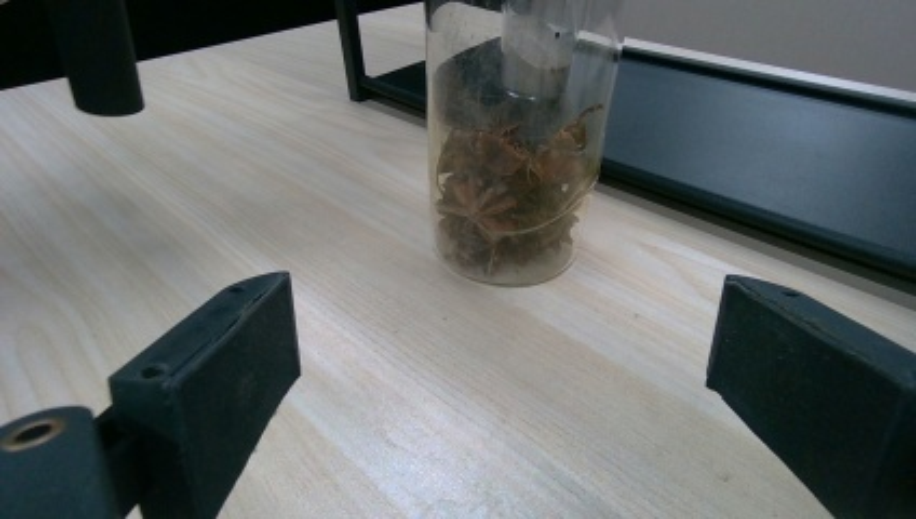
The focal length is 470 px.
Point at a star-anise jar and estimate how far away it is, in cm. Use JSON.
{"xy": [523, 55], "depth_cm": 14.3}
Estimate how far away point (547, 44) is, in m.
0.141
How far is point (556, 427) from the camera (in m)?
0.141
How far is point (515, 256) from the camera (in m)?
0.179
